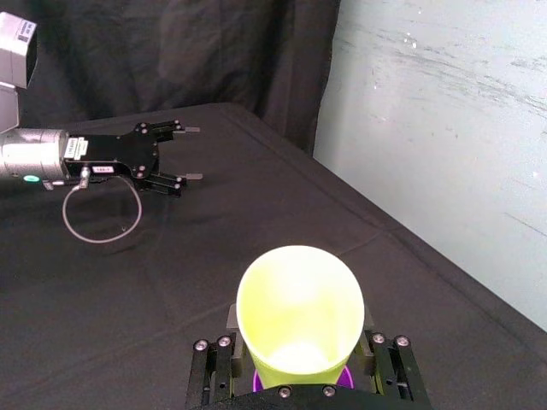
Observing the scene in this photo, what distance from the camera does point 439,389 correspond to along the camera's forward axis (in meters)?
0.306

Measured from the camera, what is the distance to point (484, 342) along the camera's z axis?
1.137 ft

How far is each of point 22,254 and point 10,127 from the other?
0.570 ft

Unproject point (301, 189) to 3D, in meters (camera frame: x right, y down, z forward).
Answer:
(0.041, -0.035, 0.562)

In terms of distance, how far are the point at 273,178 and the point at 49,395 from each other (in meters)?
0.414

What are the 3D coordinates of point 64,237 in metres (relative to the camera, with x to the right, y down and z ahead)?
(-0.282, 0.035, 0.443)

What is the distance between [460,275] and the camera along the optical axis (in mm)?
420

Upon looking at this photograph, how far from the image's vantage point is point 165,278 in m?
0.395

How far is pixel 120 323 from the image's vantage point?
345 millimetres

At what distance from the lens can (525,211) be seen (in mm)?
583

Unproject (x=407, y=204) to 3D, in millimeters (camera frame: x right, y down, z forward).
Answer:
(318, -14, 819)

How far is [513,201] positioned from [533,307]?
0.203 meters

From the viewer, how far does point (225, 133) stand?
0.722 metres

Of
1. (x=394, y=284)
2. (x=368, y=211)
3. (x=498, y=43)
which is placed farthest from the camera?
(x=498, y=43)

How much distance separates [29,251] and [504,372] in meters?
0.550

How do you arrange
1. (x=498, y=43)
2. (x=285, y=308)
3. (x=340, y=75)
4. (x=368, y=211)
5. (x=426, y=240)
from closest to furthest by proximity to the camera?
(x=285, y=308) < (x=368, y=211) < (x=498, y=43) < (x=426, y=240) < (x=340, y=75)

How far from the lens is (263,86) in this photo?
875 millimetres

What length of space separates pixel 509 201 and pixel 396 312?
0.391 meters

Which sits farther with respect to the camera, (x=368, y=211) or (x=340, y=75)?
(x=340, y=75)

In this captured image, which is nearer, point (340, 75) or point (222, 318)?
point (222, 318)

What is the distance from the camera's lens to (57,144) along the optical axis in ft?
1.156

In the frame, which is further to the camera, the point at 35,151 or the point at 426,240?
the point at 426,240

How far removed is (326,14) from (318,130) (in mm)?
371
